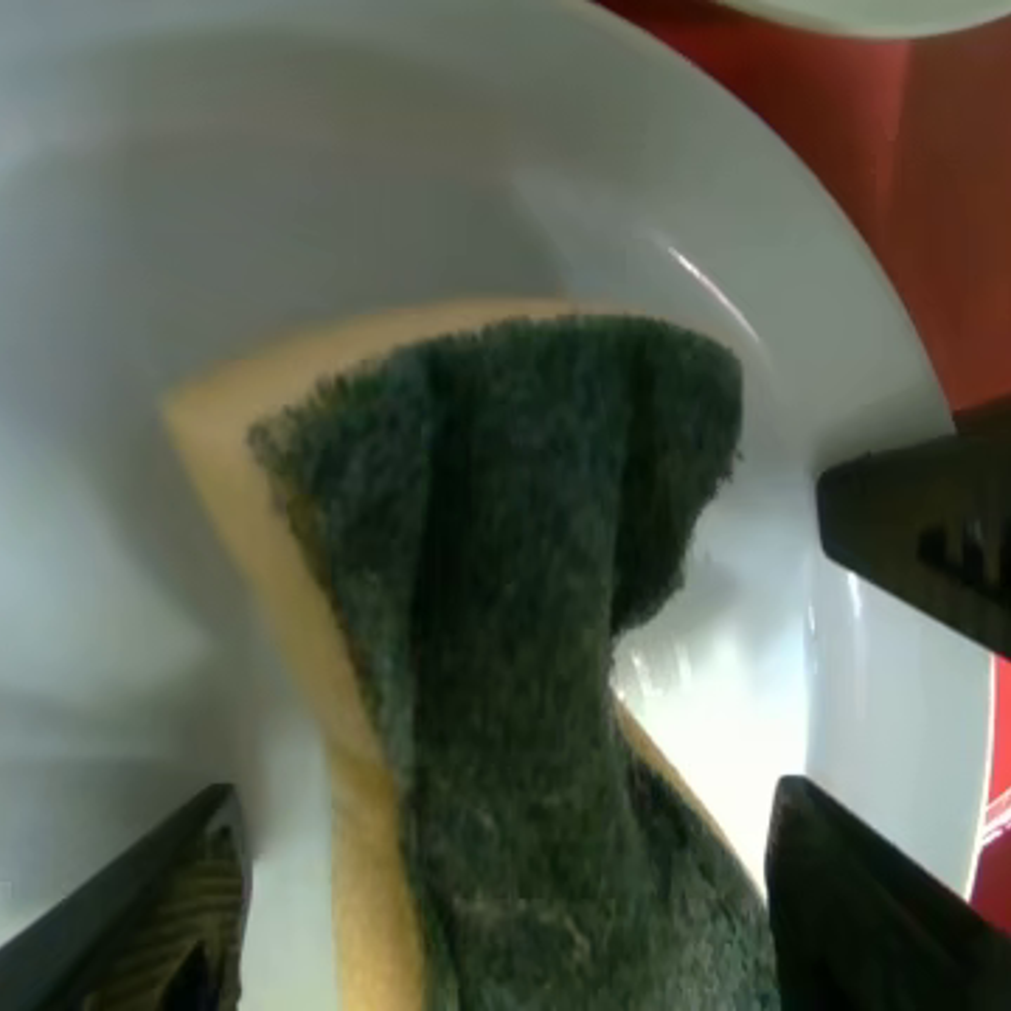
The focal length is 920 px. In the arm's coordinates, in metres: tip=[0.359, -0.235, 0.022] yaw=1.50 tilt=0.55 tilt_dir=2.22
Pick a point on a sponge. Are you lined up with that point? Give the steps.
Sponge: at (459, 461)
Going straight down, the gripper lands at: (506, 831)
Error right in the image ≈ -0.008 m
Error up in the image ≈ 0.039 m
Image right, in the arm's axes = (cos(yaw), sin(yaw)) = (cos(1.50), sin(1.50)) = (0.071, 0.997)
Image up, in the arm's axes = (-sin(yaw), cos(yaw)) = (-0.997, 0.071)
Move = error right × image right + error up × image up = -0.008 × (0.071, 0.997) + 0.039 × (-0.997, 0.071) = (-0.039, -0.005) m
Target = tip + move = (0.359, -0.235) + (-0.039, -0.005) = (0.320, -0.240) m
Length of the move = √((-0.039)² + (-0.005)²) = 0.039 m
Lined up (within 0.02 m)? 0.039 ≥ 0.02, so no
